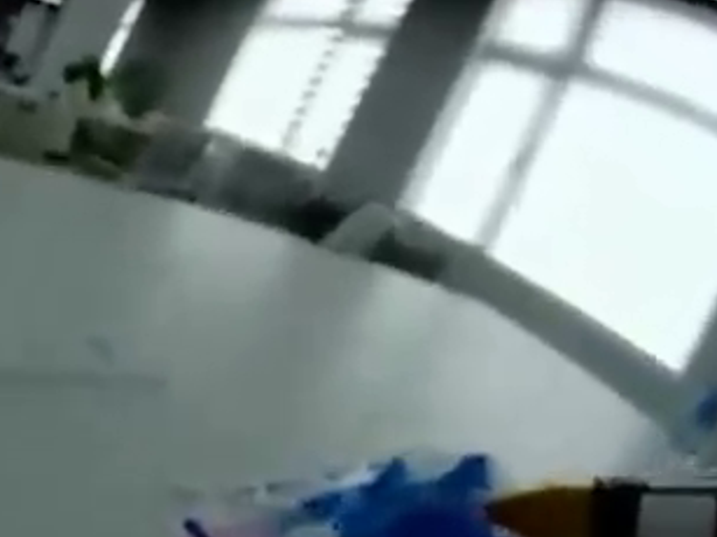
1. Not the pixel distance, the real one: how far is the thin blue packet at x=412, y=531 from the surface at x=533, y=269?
2.25 m
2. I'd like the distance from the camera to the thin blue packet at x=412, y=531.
0.15 m
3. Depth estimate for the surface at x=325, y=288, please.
0.72 m
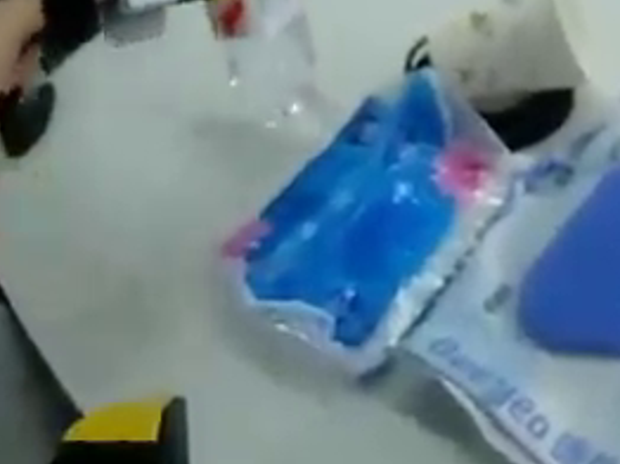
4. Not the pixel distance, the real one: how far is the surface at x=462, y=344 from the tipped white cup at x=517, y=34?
0.15 m
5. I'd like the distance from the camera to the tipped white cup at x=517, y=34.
0.22 m
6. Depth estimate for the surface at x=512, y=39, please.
0.22 m
